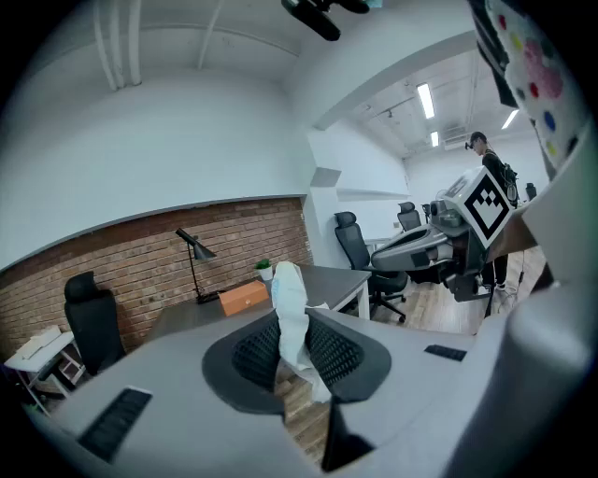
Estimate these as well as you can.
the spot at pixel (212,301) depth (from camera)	82.4 centimeters
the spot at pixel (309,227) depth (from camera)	153.6 centimeters
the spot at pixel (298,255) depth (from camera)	149.1 centimeters
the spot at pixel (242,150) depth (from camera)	106.7 centimeters
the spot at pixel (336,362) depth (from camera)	6.8 centimeters
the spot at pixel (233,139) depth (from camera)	101.9 centimeters
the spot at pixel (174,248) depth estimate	85.1 centimeters
